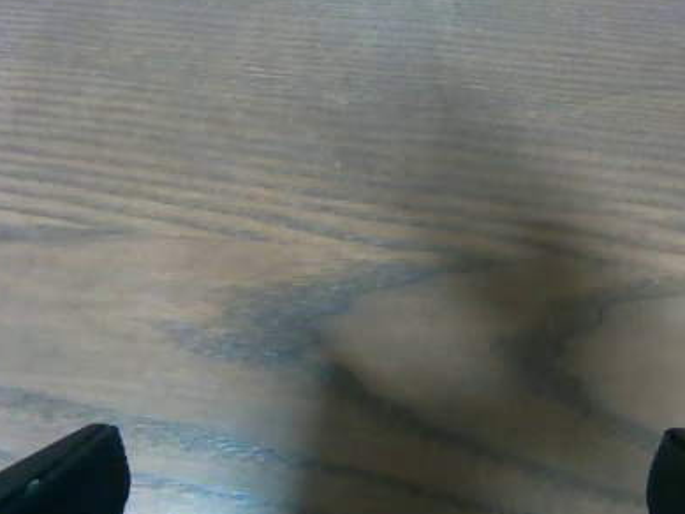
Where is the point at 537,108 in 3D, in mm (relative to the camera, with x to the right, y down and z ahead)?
(81, -61, 230)

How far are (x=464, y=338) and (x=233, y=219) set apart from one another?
0.097m

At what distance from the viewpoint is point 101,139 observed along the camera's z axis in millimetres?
239

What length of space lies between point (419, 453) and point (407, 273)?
62 mm

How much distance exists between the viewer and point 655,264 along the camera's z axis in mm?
201

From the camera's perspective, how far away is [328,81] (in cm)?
24.3

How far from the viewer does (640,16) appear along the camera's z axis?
0.244 meters

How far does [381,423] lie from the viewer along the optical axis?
188 mm

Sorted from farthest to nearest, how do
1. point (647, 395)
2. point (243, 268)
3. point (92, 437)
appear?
point (243, 268) > point (647, 395) > point (92, 437)

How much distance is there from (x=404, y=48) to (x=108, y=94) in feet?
0.419

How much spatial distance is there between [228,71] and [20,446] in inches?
6.39

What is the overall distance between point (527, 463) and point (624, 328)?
5.9cm

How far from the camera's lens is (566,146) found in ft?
0.729

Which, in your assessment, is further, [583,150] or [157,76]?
[157,76]

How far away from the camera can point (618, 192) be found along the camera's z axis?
213 mm

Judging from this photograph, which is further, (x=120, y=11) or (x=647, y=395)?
(x=120, y=11)

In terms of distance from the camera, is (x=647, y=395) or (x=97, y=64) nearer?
(x=647, y=395)

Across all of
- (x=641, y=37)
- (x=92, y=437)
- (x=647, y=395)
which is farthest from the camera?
(x=641, y=37)

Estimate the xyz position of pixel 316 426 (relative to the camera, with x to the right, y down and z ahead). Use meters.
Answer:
(-0.008, 0.056, 0.190)

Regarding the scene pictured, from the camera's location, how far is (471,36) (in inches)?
9.70

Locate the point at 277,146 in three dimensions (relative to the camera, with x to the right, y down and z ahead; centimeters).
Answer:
(-2.6, -4.4, 23.2)

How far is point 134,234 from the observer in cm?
22.2

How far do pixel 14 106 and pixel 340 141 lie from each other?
0.459 feet
